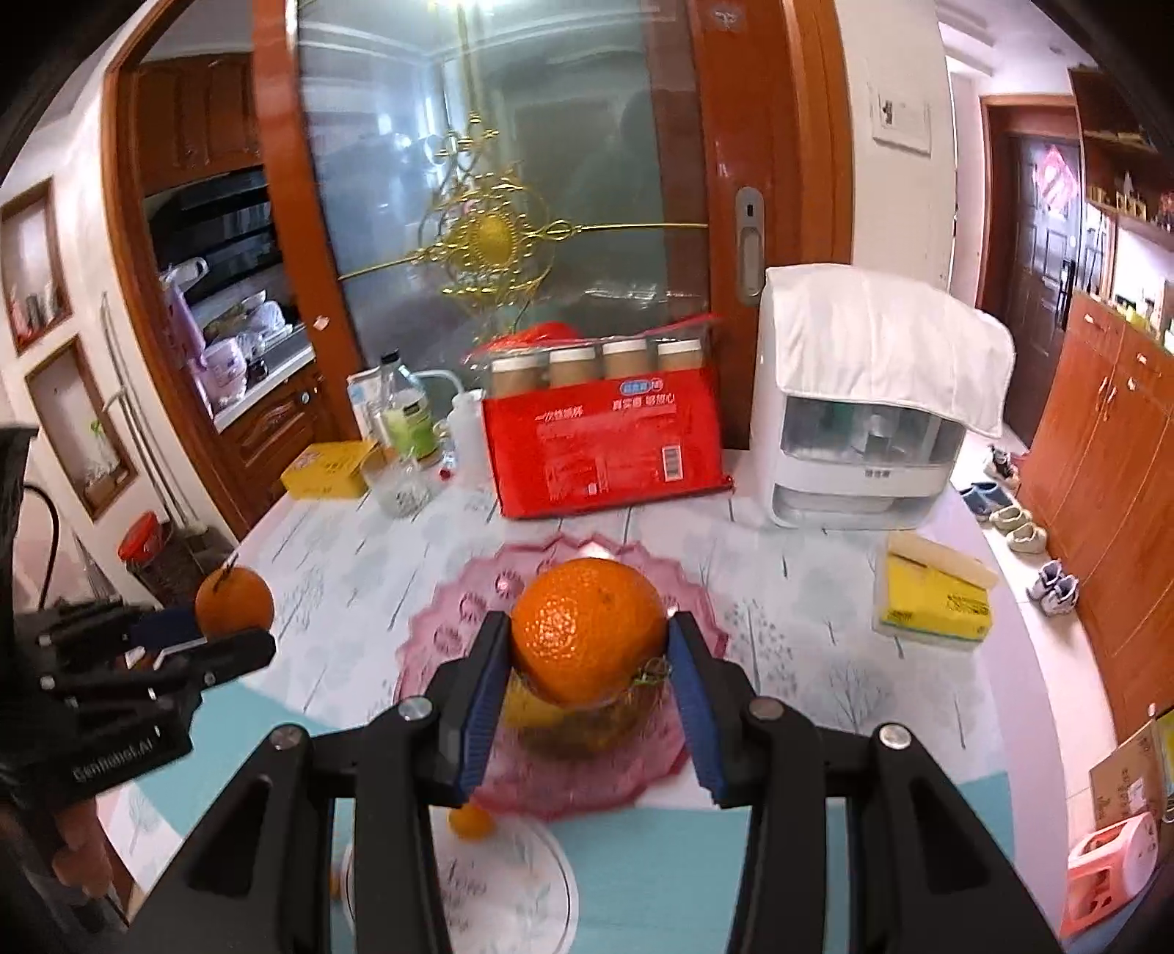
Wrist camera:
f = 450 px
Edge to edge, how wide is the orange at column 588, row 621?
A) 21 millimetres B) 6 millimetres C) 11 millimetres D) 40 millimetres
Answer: D)
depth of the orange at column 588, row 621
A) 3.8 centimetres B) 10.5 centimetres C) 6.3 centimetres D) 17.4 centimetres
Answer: B)
